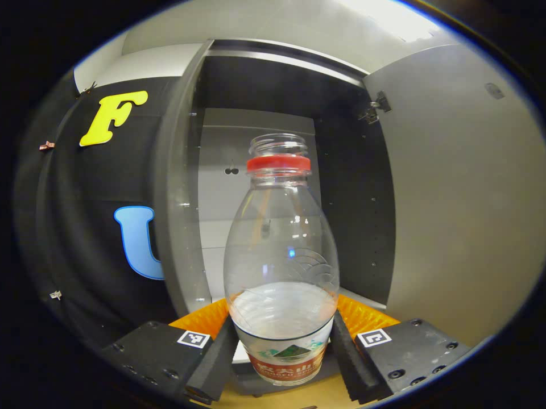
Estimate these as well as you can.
[INFO] shallower of the surface at x=303, y=130 and the surface at x=248, y=104: the surface at x=248, y=104
[INFO] distance from camera to the surface at x=342, y=157: 439 millimeters
[INFO] the surface at x=345, y=179 camera range: 436 millimeters
[INFO] the surface at x=376, y=321 depth estimate: 83 millimeters
